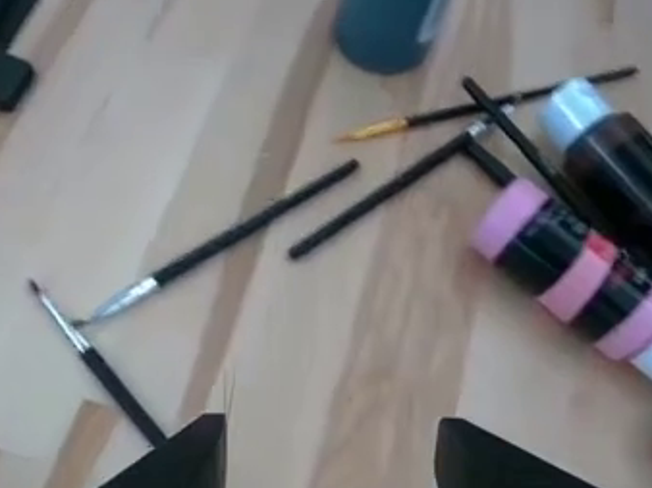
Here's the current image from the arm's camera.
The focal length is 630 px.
**Which of the thin dark paintbrush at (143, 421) and the pink-capped bottle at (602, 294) is the more distant one from the gripper's fingertips?**
pink-capped bottle

**Compared with the thin dark paintbrush, which side is the grey-blue cylinder on in the image, left or right?**
right

**If someone slid the pink-capped bottle over to the grey-blue cylinder, would it travel up or down in the frame?**
up

